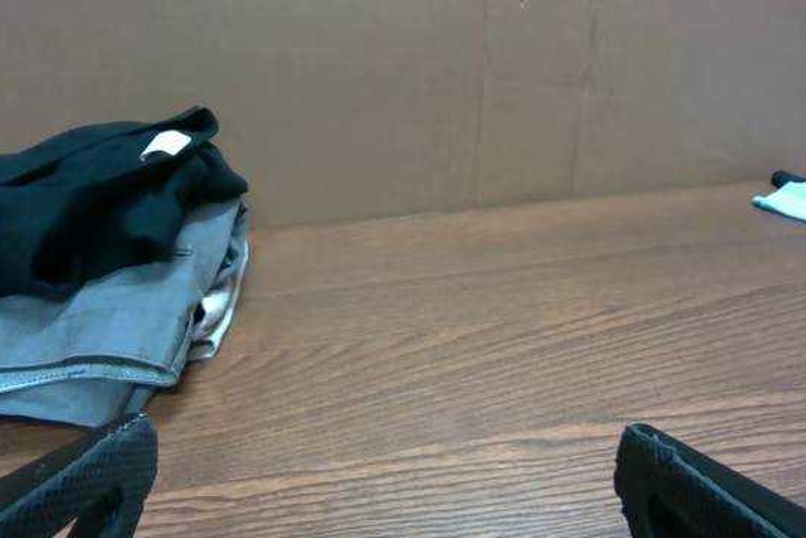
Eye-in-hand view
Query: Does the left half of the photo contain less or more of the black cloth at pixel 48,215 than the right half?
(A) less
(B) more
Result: B
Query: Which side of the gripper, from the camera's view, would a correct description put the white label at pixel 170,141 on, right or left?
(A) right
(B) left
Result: B
